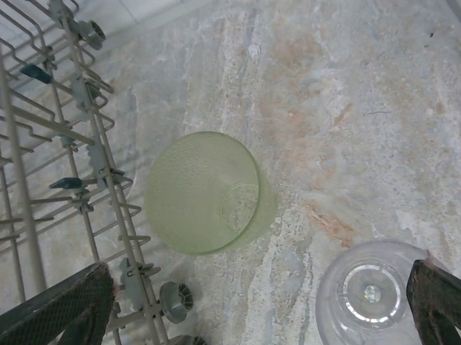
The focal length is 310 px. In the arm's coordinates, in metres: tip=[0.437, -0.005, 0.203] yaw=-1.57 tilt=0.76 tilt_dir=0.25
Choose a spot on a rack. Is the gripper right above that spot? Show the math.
Rack: pixel (51, 59)
Where the gripper would land: (308, 261)
Error right in the picture ≈ -0.288 m
Error up in the picture ≈ 0.227 m
Picture right, in the arm's axes = (cos(yaw), sin(yaw)) = (cos(-1.57), sin(-1.57)) = (0.001, -1.000)
Picture up, in the arm's axes = (-sin(yaw), cos(yaw)) = (1.000, 0.001)
Move = error right × picture right + error up × picture up = -0.288 × (0.001, -1.000) + 0.227 × (1.000, 0.001) = (0.227, 0.288) m
Target = tip + move = (0.437, -0.005) + (0.227, 0.288) = (0.664, 0.283) m
Length of the move = √(0.227² + 0.288²) = 0.367 m
Lined up (within 0.02 m)? 0.367 ≥ 0.02, so no
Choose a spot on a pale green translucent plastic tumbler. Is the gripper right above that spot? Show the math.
Pale green translucent plastic tumbler: pixel (211, 203)
Where the gripper would land: (308, 261)
Error right in the picture ≈ -0.092 m
Error up in the picture ≈ 0.055 m
Picture right, in the arm's axes = (cos(yaw), sin(yaw)) = (cos(-1.57), sin(-1.57)) = (0.001, -1.000)
Picture up, in the arm's axes = (-sin(yaw), cos(yaw)) = (1.000, 0.001)
Move = error right × picture right + error up × picture up = -0.092 × (0.001, -1.000) + 0.055 × (1.000, 0.001) = (0.055, 0.092) m
Target = tip + move = (0.437, -0.005) + (0.055, 0.092) = (0.492, 0.087) m
Length of the move = √(0.055² + 0.092²) = 0.107 m
Lined up (within 0.02 m)? 0.107 ≥ 0.02, so no
